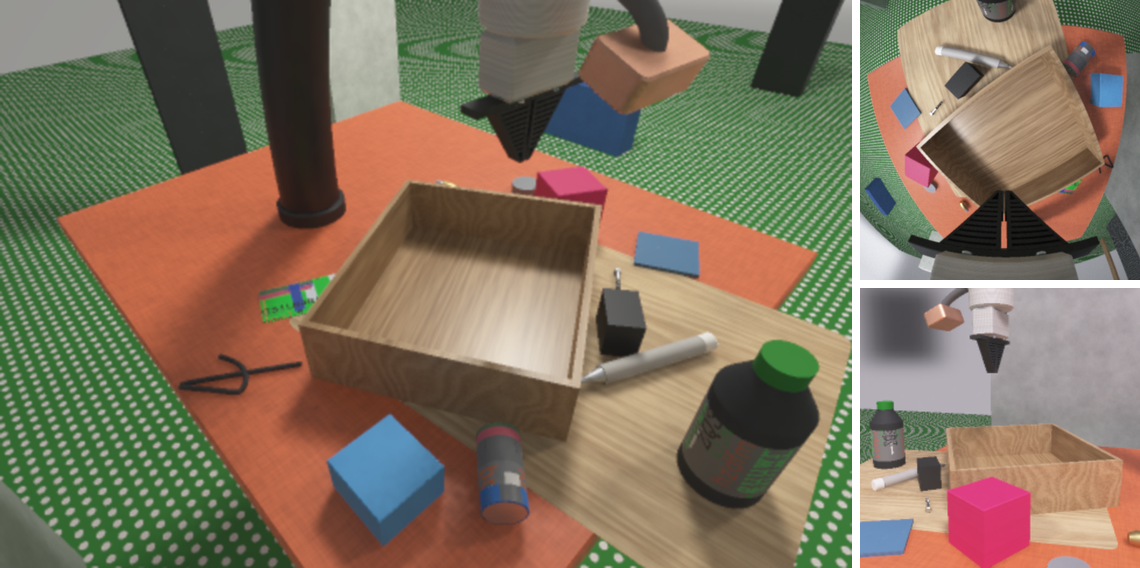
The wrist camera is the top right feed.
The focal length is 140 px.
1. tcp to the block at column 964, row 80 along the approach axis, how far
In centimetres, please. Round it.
14 centimetres
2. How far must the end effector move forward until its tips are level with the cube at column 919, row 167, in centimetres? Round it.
12 centimetres
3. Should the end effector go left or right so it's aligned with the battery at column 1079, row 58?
Right
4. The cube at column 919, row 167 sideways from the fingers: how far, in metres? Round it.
Left: 0.17 metres
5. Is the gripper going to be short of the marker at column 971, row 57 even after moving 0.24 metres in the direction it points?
No
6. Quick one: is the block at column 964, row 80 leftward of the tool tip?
Yes
